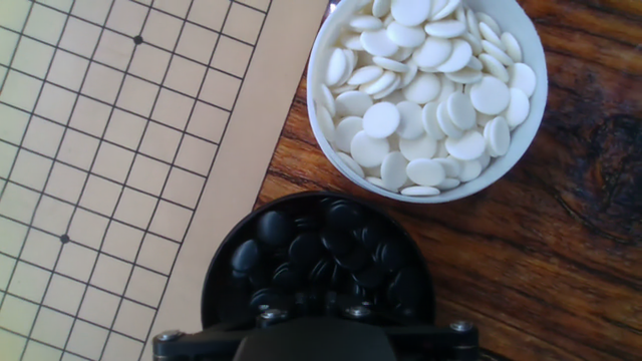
**Say which is nearer to the lens: point (529, 150) or point (338, 203). Answer in JSON.**
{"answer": "point (338, 203)"}

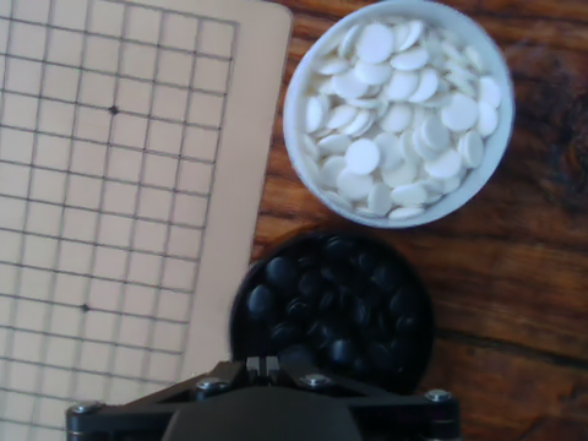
**Say which is nearer to the lens: point (542, 272) or the white bowl near (398, 110). Answer in JSON.**
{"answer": "white bowl near (398, 110)"}

